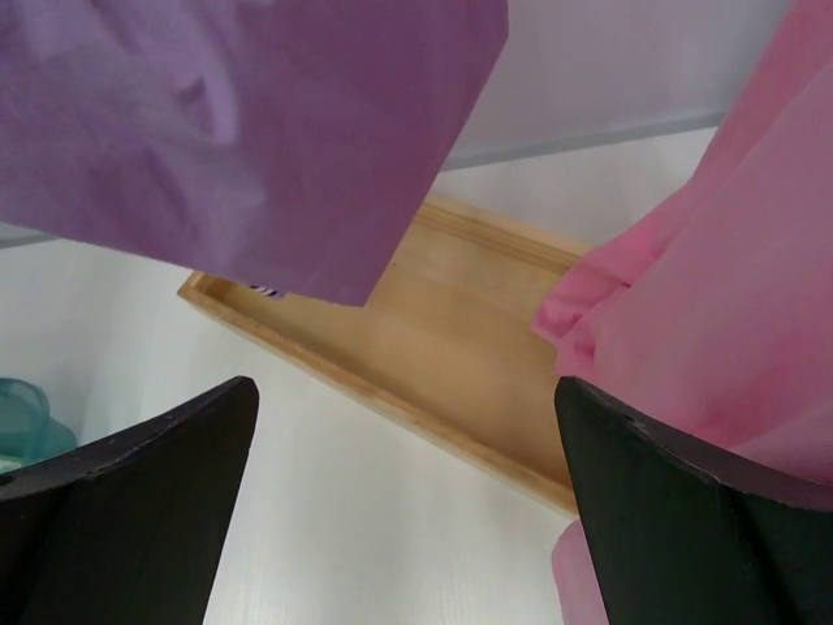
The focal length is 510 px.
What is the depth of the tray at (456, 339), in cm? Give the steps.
Real span ~ 23.7 cm
Opposite edges: (374, 407), (480, 210)
Apparent span = sqrt((480 - 374)**2 + (407 - 210)**2) = 224 px
Distance = focal length * real span / apparent span = 510 * 23.7 / 224 = 54.0 cm
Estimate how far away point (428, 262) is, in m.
0.590
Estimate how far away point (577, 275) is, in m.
0.510
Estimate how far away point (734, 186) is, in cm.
23.7
